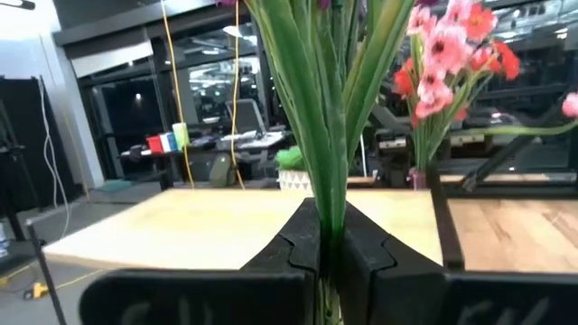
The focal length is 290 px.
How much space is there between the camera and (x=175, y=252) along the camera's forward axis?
0.270m

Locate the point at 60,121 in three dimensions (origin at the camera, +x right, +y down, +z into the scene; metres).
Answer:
(-2.995, -0.566, 3.750)

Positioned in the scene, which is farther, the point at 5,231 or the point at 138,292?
the point at 5,231

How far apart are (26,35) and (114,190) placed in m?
2.129

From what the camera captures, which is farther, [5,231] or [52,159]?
[52,159]

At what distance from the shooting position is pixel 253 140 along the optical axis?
2317 mm

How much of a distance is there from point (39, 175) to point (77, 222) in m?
0.847

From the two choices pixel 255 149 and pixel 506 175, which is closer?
pixel 506 175

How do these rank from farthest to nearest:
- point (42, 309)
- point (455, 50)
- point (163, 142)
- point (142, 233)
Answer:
point (163, 142) > point (42, 309) > point (142, 233) > point (455, 50)

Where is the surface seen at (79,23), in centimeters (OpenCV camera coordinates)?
(-266.5, -178.1, 361.9)

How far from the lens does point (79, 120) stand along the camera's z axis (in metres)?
3.983

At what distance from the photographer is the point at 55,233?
283.3cm

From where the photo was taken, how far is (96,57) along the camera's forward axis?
3.807 meters

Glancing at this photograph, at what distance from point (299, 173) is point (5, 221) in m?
3.287

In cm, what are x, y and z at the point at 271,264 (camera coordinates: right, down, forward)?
(-0.4, 2.1, 6.3)

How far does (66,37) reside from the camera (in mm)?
3712

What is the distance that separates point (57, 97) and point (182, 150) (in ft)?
8.743

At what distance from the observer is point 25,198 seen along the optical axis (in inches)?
126.85

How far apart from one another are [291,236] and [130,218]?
0.360m

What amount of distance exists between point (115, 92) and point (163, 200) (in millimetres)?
4243

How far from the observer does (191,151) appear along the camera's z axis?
2.308 m

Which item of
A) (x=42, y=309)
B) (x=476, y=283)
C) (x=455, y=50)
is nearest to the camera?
(x=476, y=283)

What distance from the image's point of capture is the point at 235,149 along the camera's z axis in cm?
212.9
